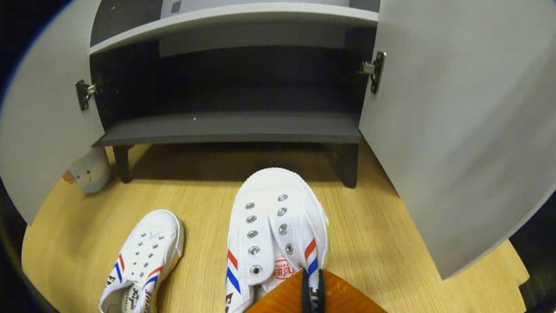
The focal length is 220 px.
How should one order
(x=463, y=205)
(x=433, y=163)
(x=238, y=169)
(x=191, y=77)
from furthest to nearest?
(x=191, y=77), (x=238, y=169), (x=433, y=163), (x=463, y=205)

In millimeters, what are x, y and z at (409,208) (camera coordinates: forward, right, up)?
(175, 127, -57)

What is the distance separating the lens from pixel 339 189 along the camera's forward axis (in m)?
0.40

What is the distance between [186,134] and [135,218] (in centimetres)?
20.9

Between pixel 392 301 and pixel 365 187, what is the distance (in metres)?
0.26

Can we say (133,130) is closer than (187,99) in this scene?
Yes

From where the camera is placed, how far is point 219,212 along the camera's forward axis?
35.1 cm

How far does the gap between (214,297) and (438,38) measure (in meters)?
0.40

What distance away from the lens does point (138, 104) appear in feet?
1.47

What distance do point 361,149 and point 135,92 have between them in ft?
1.98

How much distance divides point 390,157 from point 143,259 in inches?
13.65

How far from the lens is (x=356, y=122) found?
350mm

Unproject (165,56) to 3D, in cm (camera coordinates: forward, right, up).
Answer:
(51.7, -35.1, 34.3)

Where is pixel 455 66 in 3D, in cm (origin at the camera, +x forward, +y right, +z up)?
(10.5, 12.6, 8.1)

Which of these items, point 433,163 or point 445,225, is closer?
point 445,225

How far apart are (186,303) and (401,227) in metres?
0.36

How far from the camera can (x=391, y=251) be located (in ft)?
0.88

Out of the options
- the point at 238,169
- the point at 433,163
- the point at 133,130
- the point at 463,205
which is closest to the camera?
the point at 463,205

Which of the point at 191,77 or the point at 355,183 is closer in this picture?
the point at 355,183

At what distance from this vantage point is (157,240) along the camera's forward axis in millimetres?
247

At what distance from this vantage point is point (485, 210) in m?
0.08

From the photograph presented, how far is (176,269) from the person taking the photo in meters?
0.25

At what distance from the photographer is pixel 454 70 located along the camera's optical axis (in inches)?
4.22
